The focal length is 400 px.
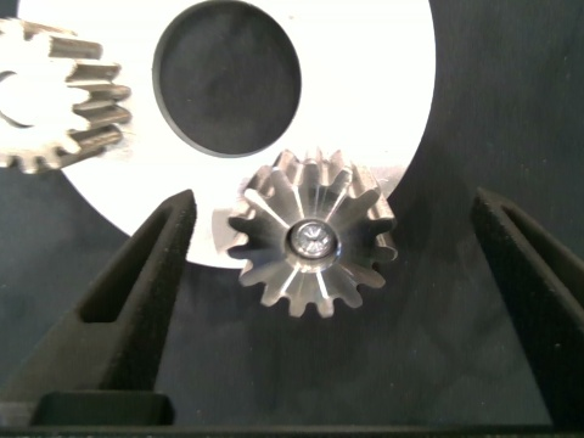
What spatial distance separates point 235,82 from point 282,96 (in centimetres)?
1.7

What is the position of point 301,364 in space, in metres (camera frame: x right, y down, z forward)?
(0.004, 0.067, 0.181)

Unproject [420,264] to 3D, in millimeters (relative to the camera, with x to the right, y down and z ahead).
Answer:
(52, 19, 160)

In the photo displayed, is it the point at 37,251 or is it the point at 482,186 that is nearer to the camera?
the point at 482,186

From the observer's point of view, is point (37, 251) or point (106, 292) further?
point (37, 251)

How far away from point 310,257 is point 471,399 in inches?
4.97

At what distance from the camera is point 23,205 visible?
16.1 cm

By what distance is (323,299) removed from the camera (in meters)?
0.12

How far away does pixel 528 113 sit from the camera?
138 mm

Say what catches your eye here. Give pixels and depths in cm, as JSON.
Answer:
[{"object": "larger gear", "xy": [314, 231], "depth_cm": 11.4}]

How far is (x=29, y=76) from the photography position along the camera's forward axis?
4.39 inches

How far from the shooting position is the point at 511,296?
4.00 inches

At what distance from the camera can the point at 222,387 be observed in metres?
0.19

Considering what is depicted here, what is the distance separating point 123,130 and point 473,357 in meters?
0.17

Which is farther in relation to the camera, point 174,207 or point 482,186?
point 482,186

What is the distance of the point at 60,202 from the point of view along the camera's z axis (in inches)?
6.25

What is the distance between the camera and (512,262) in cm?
10.0

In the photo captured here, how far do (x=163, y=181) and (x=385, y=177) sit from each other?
8.2 centimetres
